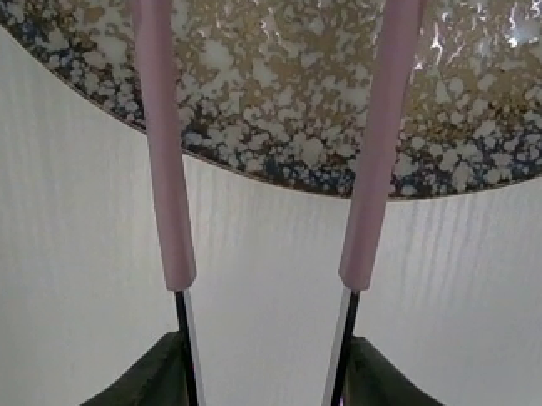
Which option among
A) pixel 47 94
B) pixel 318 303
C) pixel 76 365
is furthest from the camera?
pixel 76 365

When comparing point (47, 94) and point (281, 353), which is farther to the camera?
point (281, 353)

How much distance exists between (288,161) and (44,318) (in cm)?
13.1

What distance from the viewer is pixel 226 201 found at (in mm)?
234

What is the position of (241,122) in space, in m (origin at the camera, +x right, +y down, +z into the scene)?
(-0.009, -0.024, 0.206)

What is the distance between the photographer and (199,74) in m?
0.205

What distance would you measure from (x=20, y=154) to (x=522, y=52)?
17.0cm

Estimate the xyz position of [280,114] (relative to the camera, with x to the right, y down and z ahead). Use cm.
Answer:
(0.3, -2.7, 20.6)

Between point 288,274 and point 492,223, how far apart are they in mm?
76

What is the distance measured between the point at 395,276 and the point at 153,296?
0.094m

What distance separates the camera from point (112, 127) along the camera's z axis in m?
0.227

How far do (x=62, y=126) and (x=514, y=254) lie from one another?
0.541 feet

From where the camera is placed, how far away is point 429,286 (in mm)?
240

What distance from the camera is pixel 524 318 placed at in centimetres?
24.1

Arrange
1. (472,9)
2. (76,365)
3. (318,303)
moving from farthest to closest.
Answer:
1. (76,365)
2. (318,303)
3. (472,9)

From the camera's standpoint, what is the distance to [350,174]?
20.4 centimetres

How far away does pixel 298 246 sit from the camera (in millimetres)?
239

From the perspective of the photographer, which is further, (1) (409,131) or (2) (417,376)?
(2) (417,376)

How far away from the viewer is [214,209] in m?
0.236

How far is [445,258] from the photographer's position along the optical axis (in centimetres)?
23.5

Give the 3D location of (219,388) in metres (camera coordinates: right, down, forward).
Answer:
(-0.022, 0.079, 0.272)

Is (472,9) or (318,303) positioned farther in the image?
(318,303)
